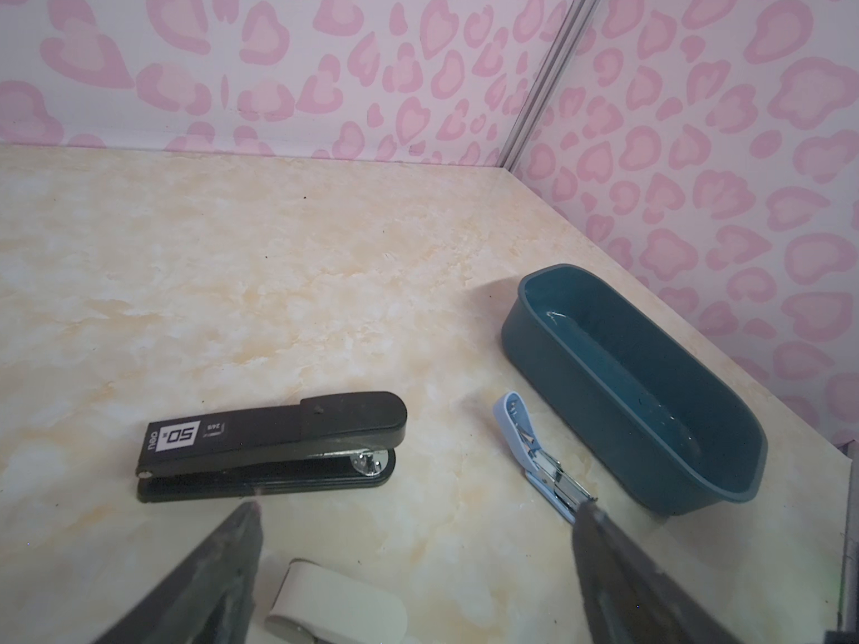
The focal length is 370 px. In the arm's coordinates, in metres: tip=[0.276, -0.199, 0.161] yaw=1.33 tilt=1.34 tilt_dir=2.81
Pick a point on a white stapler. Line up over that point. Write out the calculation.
White stapler: pixel (339, 607)
Spot straight below the gripper: below the picture
Error right in the picture ≈ 0.007 m
Error up in the picture ≈ 0.011 m
Picture right, in the arm's axes = (cos(yaw), sin(yaw)) = (cos(1.33), sin(1.33)) = (0.238, 0.971)
Picture up, in the arm's axes = (-sin(yaw), cos(yaw)) = (-0.971, 0.238)
Move = error right × picture right + error up × picture up = 0.007 × (0.238, 0.971) + 0.011 × (-0.971, 0.238) = (-0.009, 0.009) m
New position = tip + move = (0.276, -0.199) + (-0.009, 0.009) = (0.267, -0.190) m
Distance to move = √((-0.009)² + 0.009²) = 0.013 m
Lined up to begin with (within 0.02 m)? 0.013 < 0.02, so yes
